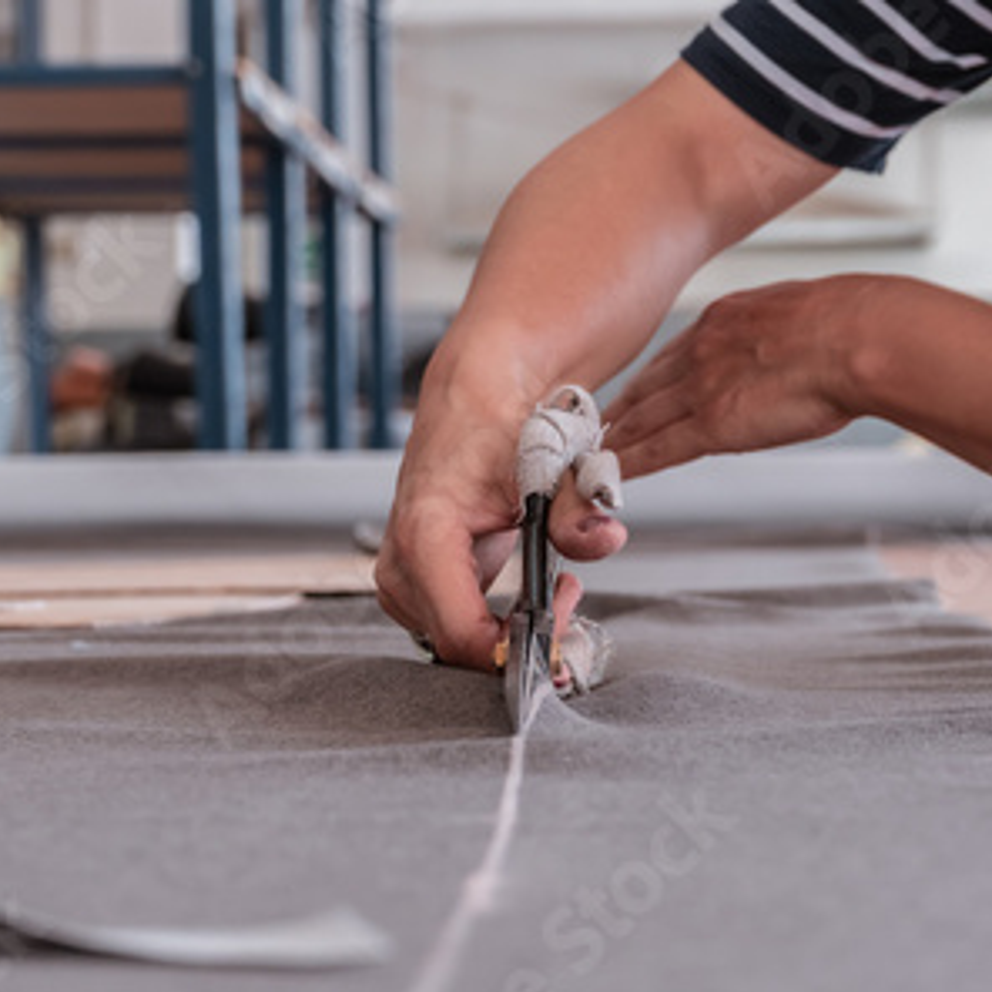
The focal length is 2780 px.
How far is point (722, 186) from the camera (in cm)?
175.6
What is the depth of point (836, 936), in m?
1.009
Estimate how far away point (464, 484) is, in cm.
149.5
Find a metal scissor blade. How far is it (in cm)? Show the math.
Pixel: (527, 668)
Edge pixels: (521, 732), (531, 611)
Span in pixels = √((531 - 521)² + (732 - 611)²) = 121 px
Real span ≈ 6.0 cm
Distance from the camera = focal length × real span / span in pixels = 2780 × 6.0 / 121 = 137.9 cm
